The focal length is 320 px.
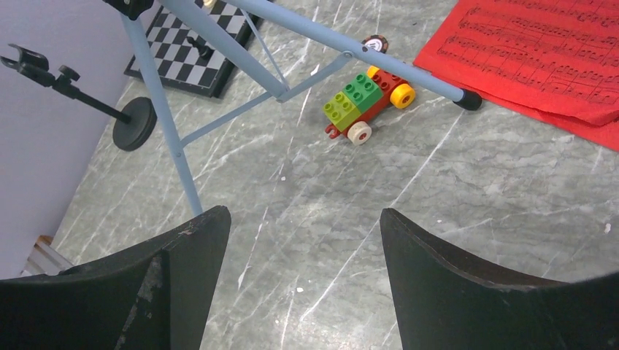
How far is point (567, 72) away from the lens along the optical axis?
0.303 m

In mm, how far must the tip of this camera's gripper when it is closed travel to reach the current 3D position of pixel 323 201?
237

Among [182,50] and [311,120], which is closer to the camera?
[311,120]

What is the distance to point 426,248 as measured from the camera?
3.65 inches

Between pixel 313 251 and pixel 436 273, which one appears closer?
pixel 436 273

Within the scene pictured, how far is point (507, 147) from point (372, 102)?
144 mm

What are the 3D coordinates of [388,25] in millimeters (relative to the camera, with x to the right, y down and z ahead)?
(99, -200, 423)

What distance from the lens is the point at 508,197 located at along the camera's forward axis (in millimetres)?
295

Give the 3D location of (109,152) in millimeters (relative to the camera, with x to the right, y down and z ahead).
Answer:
(-427, -43, 653)

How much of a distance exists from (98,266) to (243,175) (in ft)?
1.265

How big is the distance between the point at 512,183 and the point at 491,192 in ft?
0.065

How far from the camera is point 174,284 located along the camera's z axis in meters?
0.093

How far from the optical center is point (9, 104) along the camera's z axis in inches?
23.10

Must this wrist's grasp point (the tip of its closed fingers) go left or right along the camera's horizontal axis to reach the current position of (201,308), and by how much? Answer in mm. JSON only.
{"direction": "left", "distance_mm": 36}

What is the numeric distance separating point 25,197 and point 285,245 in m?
0.600

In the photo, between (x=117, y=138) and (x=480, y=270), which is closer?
(x=480, y=270)

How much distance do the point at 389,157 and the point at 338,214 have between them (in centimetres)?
8.8

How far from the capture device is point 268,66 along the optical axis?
19.97 inches

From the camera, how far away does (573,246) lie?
0.262 meters

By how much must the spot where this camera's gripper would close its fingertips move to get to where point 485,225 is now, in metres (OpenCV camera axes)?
(0.166, 0.030, 0.147)

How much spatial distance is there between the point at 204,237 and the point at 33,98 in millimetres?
732

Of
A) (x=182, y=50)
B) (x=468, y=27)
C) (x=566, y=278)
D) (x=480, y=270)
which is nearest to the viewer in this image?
(x=480, y=270)

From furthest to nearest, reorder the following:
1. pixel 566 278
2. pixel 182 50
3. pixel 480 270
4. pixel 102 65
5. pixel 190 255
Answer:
1. pixel 102 65
2. pixel 182 50
3. pixel 566 278
4. pixel 190 255
5. pixel 480 270

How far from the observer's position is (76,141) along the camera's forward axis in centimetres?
68.6

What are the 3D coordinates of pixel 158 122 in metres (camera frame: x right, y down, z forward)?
(-0.302, -0.097, 0.605)

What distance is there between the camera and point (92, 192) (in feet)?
2.091

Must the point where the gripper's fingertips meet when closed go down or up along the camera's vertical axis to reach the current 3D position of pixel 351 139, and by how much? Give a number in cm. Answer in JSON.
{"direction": "up", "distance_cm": 5.9}
